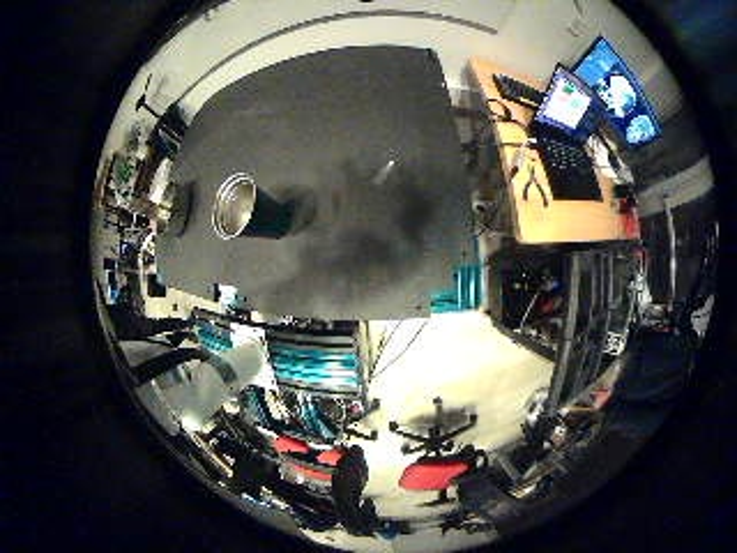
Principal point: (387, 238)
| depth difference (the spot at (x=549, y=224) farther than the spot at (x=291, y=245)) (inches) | 2.0 |
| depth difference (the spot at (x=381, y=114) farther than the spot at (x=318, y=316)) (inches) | 2.9 |
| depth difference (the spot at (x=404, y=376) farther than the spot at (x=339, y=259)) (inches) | 27.6 |
